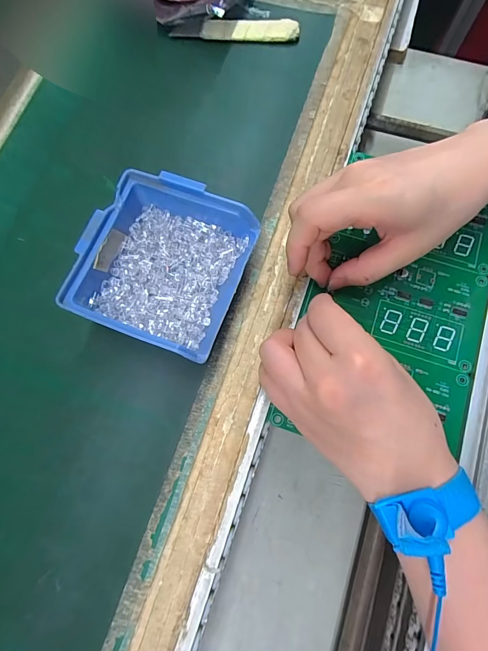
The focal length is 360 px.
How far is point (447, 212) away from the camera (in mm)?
210

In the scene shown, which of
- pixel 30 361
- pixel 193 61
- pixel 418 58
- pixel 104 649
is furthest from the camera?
pixel 418 58

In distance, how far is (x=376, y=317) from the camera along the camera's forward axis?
0.868 feet

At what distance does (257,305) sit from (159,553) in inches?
6.60

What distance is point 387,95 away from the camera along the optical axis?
0.449 meters

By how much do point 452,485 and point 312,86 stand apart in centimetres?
31.0

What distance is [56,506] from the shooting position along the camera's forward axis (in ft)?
0.766

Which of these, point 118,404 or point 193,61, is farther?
point 193,61

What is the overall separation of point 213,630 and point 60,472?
0.669 ft

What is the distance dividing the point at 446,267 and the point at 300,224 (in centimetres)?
13.9

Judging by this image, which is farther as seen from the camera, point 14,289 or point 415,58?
point 415,58

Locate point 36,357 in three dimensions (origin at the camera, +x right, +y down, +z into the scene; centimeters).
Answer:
(-14.6, 2.2, 25.5)

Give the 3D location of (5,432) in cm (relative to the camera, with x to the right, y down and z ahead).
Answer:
(-16.2, 7.2, 24.6)

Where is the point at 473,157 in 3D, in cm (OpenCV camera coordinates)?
(13.4, -9.9, 21.2)

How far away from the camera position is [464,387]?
0.250m

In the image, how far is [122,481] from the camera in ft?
0.752

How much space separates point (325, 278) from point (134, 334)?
135 millimetres

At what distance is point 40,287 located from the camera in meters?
0.269

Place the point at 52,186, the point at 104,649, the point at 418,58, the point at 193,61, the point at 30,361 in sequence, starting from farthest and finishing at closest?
the point at 418,58, the point at 193,61, the point at 52,186, the point at 30,361, the point at 104,649

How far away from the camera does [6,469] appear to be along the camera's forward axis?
0.241 meters

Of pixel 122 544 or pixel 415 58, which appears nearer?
pixel 122 544

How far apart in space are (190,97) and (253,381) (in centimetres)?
25.7

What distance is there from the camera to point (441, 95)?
17.51 inches
